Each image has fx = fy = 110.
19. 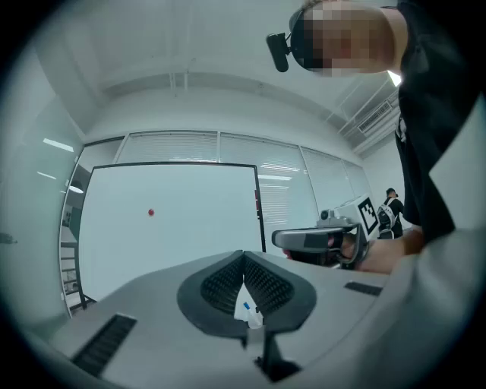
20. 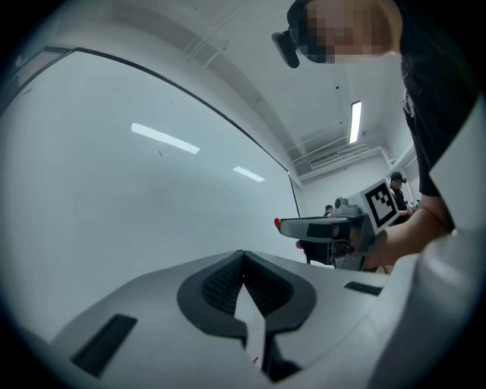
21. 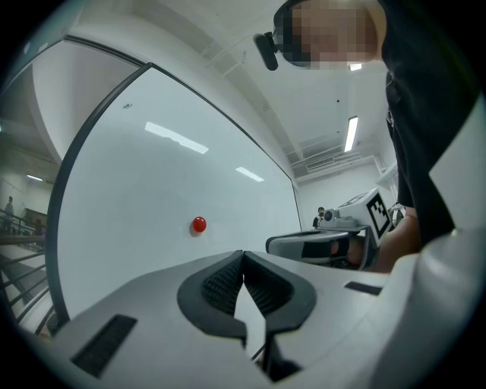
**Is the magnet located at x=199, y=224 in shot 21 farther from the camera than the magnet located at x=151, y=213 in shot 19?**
no

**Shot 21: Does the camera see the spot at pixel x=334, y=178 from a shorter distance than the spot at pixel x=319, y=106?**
no

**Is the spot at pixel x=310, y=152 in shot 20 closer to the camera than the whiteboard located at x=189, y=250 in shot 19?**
no

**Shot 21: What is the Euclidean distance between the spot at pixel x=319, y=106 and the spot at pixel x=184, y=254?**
3.024 m

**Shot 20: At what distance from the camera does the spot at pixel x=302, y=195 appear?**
3.173 m

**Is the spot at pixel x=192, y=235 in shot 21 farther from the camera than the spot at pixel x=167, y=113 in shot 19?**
no

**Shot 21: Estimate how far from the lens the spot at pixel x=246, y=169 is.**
0.424 m

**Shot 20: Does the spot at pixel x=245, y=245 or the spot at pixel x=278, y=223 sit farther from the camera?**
the spot at pixel x=245, y=245

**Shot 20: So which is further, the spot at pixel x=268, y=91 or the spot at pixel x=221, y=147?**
the spot at pixel x=268, y=91

